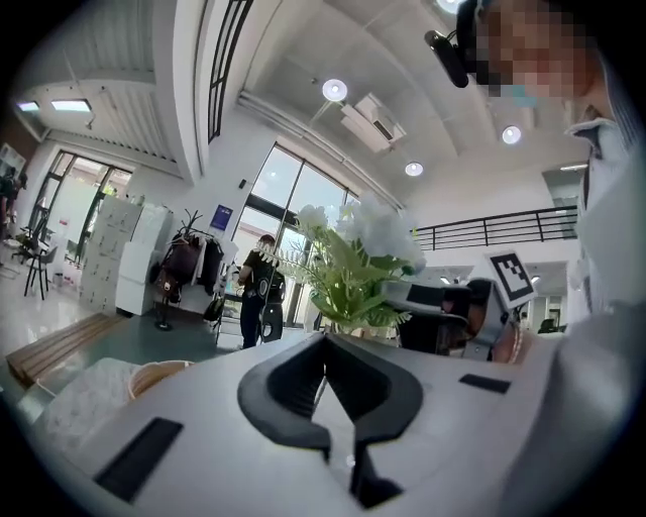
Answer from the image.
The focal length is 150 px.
range to the spot at 203,290 (feet): 7.5
shallower of the spot at 213,208 and the spot at 401,205: spot at 213,208
the spot at 355,156 to the spot at 239,206 straight line (feet): 13.1
the spot at 296,135 ↔ the spot at 401,205 distance (feet): 14.2
